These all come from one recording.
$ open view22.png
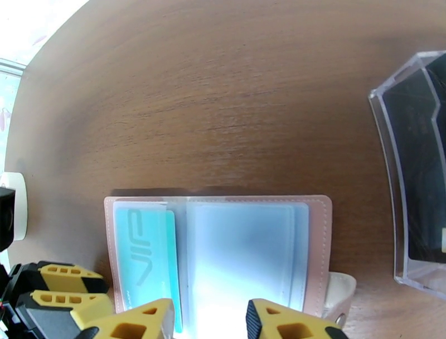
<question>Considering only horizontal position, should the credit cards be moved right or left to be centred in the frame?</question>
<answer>Right.</answer>
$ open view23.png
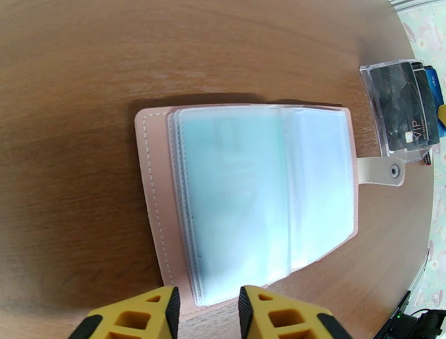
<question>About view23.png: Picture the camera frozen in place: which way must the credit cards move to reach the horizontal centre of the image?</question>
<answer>Left.</answer>
